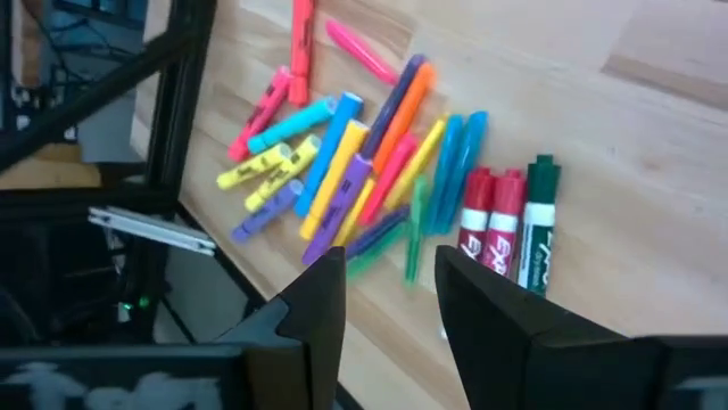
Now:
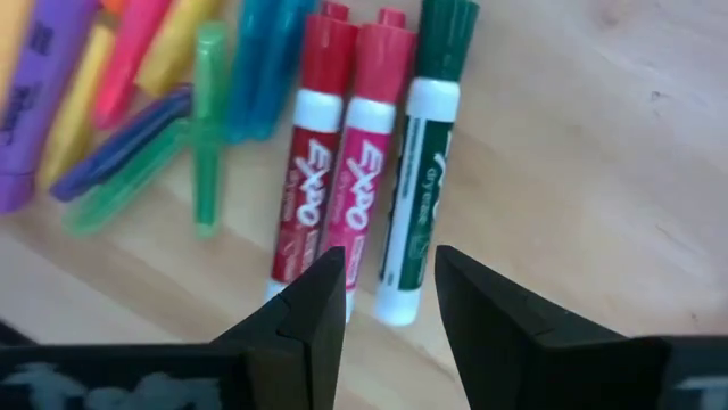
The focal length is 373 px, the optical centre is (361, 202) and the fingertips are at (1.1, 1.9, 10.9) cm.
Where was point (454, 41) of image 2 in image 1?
[548, 184]
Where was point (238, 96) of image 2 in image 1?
[432, 211]
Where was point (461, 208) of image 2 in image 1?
[565, 278]
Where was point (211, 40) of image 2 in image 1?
[420, 184]
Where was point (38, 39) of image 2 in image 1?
[345, 186]
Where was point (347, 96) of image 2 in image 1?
[489, 212]
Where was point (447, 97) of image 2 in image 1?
[546, 212]
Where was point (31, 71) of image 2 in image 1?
[339, 199]
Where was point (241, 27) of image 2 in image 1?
[436, 178]
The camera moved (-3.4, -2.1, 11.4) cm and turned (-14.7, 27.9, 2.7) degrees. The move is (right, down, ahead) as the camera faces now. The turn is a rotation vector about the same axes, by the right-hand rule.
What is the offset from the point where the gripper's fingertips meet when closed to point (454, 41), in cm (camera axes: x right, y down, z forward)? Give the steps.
Same point in image 1: (548, 184)
Lens distortion: small
Corrected for the turn = (548, 184) rotated by (14.7, -27.9, -2.7) degrees = (352, 86)
Shift in x = 352 - 454 = -102 px
Pixels from centre = 352 - 361 = -9 px
Depth = (focal length * move right - pixels from centre * move ahead) / shift = (373 * (-3.4) - (-9) * 11.4) / (-102) = (-1268.2 - (-102.6)) / (-102) = -1165.6 / (-102) = 11.4 cm
Right of the camera = (x - centre x) * depth / focal length = (454 - 361) * 11.4 / 373 = 2.8 cm
Down from the camera = (y - centre y) * depth / focal length = (41 - 202) * 11.4 / 373 = -4.9 cm
Offset = (right, down, depth) - fingertips = (2.8, -4.9, 11.4) - (1.1, 1.9, 10.9) = (1.7, -6.8, 0.5) cm
Would the fingertips close on that exact spot? no
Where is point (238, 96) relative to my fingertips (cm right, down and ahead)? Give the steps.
Same point in image 1: (432, 211)
Lens distortion: small, but the parallax is too slight for a reliable depth
Estimated depth ≈ 14.0 cm
Right of the camera = (x - centre x) * depth / focal length = (238 - 361) * 14.0 / 373 = -4.6 cm
Down from the camera = (y - centre y) * depth / focal length = (96 - 202) * 14.0 / 373 = -4.0 cm
Offset = (right, down, depth) - fingertips = (-4.6, -4.0, 14.0) - (1.1, 1.9, 10.9) = (-5.7, -5.9, 3.1) cm
Would the fingertips close on that exact spot? no
